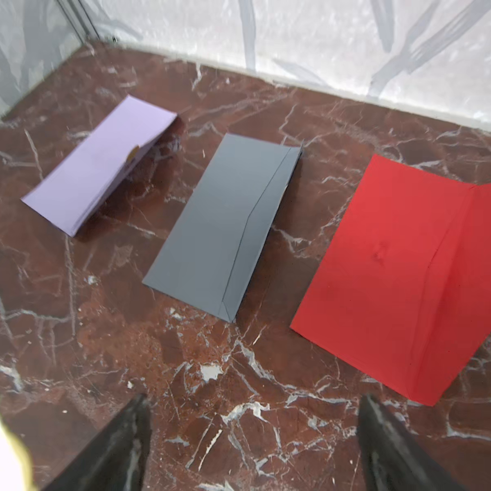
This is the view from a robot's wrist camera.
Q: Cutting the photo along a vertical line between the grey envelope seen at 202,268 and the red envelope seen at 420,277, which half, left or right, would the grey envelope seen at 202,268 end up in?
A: Left.
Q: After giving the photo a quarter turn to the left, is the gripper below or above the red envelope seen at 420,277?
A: Below.
